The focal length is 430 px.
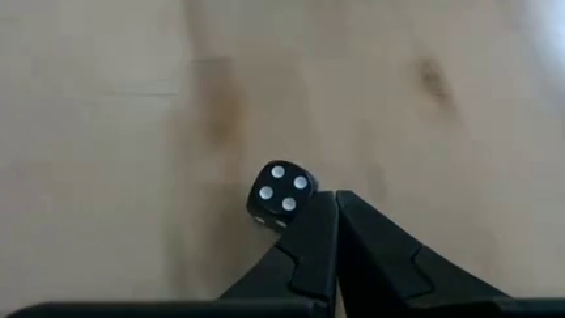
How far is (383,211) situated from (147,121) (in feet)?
0.235

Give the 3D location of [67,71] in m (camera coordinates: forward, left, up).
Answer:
(0.131, 0.065, 0.027)

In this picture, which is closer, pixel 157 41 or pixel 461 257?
pixel 461 257

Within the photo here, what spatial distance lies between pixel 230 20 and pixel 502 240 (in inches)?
4.17

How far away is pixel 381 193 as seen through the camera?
116mm

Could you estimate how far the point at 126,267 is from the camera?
0.107 metres

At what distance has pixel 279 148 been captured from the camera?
0.399ft

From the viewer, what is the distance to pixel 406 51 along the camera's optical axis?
5.41 inches

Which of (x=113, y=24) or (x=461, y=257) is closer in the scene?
(x=461, y=257)

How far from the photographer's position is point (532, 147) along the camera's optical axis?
0.405 ft

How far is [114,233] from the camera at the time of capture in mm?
111

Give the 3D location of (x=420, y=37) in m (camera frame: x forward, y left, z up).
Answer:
(0.140, -0.046, 0.041)

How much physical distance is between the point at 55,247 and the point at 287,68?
3.17 inches

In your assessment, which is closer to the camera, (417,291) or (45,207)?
(417,291)

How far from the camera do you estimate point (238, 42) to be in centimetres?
13.7

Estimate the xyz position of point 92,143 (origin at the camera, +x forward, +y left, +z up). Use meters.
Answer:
(0.121, 0.053, 0.004)

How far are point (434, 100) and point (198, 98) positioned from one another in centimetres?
7.2

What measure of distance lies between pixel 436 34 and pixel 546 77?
3.8cm

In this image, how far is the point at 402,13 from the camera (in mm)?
145

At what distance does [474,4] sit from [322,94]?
0.069m

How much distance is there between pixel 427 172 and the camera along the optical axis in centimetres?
11.9

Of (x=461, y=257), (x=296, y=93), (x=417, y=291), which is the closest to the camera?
(x=417, y=291)

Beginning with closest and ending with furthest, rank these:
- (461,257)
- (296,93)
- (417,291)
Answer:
(417,291)
(461,257)
(296,93)
